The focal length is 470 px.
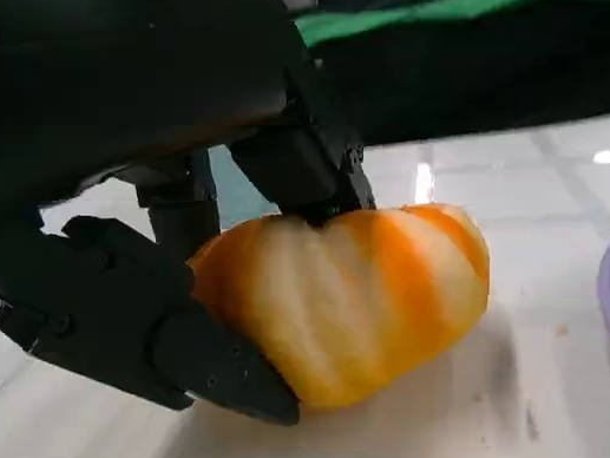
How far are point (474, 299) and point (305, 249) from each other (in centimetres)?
5.3

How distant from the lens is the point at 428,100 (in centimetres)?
60.4

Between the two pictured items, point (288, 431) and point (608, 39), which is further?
point (608, 39)

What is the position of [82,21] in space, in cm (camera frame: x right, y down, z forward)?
(-2.9, -2.7, 6.0)

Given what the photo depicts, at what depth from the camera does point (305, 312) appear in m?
0.12

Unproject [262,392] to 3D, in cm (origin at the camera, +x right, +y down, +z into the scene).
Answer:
(-1.1, 4.1, 11.6)

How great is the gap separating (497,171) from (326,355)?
24.9 cm

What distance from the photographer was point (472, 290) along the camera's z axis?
0.14 m

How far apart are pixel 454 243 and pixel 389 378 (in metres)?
0.04

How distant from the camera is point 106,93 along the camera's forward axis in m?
0.06

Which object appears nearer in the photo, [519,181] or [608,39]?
[519,181]

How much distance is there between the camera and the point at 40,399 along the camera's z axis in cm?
19.0

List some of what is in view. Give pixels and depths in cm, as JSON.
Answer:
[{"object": "bread", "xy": [353, 298], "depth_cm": 12.6}]

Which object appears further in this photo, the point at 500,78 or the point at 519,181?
the point at 500,78

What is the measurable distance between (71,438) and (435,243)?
148 millimetres

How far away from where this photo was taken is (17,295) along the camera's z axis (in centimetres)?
7.4

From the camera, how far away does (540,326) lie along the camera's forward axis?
176 mm

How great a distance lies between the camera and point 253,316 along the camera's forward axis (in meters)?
0.12
